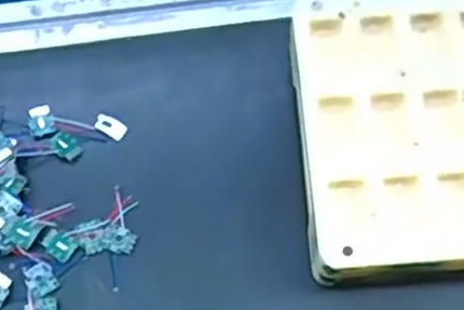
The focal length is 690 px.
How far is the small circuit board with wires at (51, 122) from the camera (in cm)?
45.5
